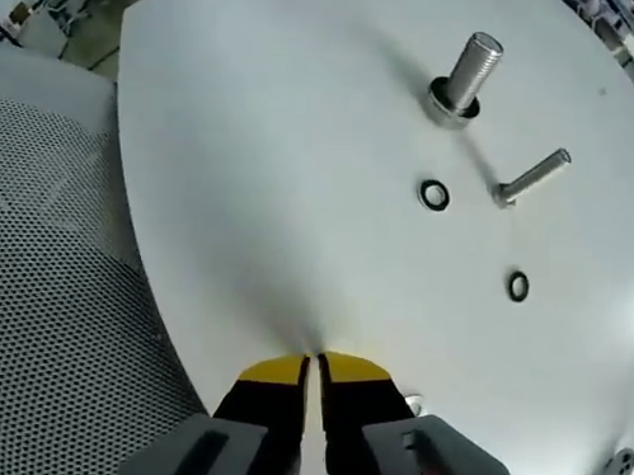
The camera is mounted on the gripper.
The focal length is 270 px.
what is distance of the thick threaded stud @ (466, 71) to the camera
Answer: It's roughly 107 millimetres from the lens.
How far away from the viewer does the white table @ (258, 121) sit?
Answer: Roughly 149 millimetres.
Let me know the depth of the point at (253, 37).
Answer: Its depth is about 168 millimetres.
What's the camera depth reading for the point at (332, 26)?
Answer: Somewhere near 171 millimetres.
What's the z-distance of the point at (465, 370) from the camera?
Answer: It's 119 millimetres away.
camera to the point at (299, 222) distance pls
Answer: Estimated at 136 millimetres.
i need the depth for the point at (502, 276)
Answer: Around 130 millimetres.
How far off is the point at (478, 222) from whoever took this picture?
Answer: I'd estimate 136 millimetres.
